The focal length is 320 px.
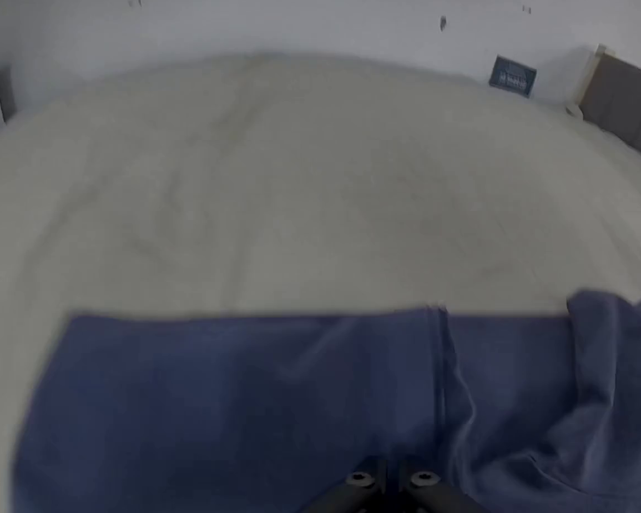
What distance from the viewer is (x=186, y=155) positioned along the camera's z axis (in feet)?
0.940

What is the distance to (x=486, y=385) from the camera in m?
0.123

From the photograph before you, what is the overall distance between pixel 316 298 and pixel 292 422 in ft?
0.239

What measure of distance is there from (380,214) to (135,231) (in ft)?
0.587

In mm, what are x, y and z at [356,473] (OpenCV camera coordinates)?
(9, 67, 82)

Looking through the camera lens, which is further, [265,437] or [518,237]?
[518,237]

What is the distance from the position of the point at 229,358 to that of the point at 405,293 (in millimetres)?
104

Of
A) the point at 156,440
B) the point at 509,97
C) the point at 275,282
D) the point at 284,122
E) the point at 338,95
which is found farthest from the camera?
the point at 509,97

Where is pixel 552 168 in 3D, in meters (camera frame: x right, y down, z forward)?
(0.314, -0.142, 0.357)

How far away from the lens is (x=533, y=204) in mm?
274

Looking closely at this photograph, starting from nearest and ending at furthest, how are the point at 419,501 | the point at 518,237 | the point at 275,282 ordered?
the point at 419,501, the point at 275,282, the point at 518,237

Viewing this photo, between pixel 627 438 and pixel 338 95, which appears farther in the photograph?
pixel 338 95

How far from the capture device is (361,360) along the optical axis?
0.419 feet

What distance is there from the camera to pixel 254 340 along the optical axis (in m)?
0.140

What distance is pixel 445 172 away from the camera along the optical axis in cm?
29.3

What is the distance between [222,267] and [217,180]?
0.330ft

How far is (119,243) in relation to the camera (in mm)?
200

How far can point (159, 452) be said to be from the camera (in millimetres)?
106

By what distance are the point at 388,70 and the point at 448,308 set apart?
744 mm

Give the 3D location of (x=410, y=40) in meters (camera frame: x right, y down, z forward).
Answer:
(0.244, -0.720, 0.867)

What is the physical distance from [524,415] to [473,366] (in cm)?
3.6

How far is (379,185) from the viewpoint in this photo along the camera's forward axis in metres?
0.263

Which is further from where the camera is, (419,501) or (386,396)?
(386,396)
